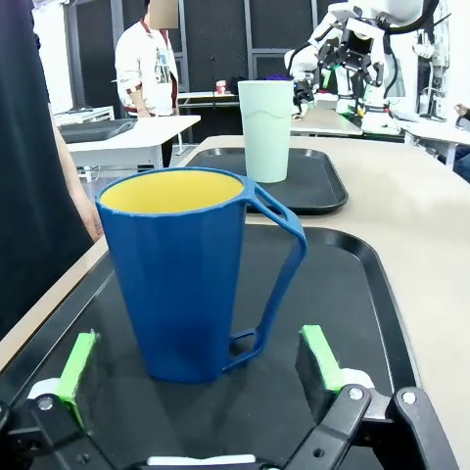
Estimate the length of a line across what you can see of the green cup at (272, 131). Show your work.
Real span ~ 7.2 cm
Edges: (244, 131), (290, 131)
Apparent span = 290 - 244 = 46 px
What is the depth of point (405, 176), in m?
0.577
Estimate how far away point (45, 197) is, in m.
0.389
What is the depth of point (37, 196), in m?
0.376
